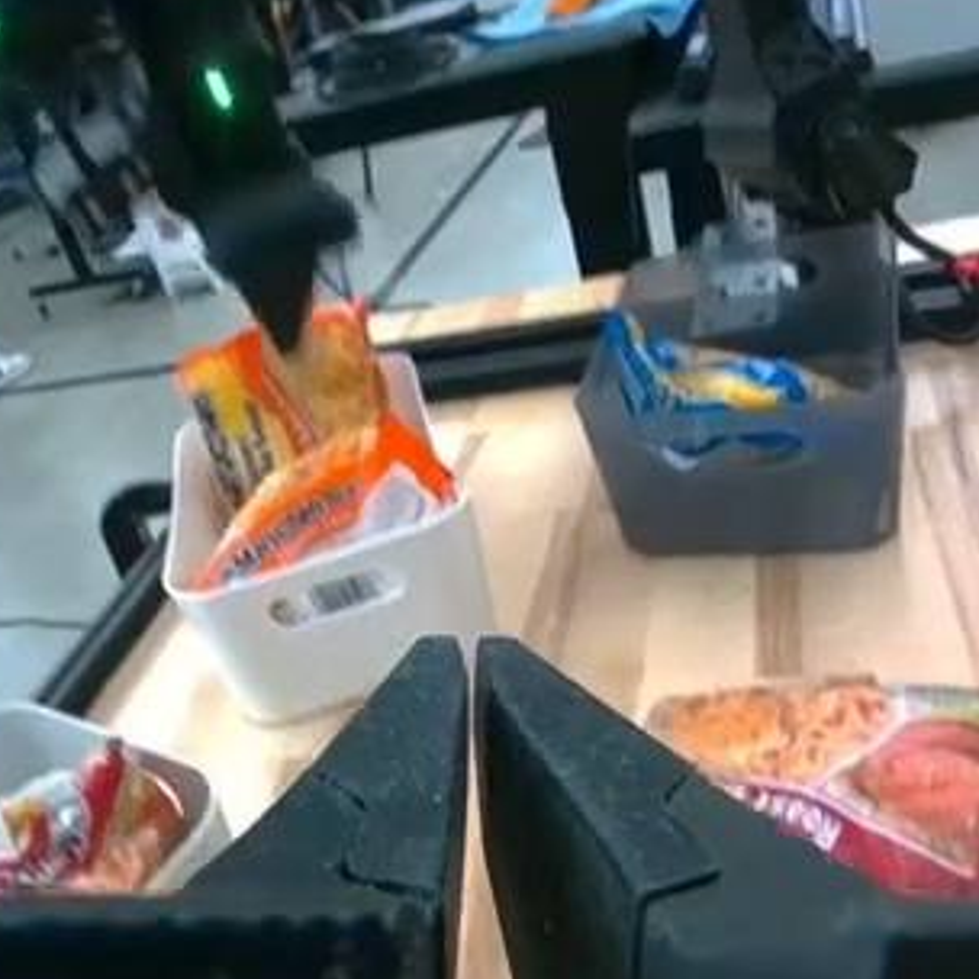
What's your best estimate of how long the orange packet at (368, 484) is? 99 millimetres
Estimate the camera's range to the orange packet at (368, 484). 449 millimetres
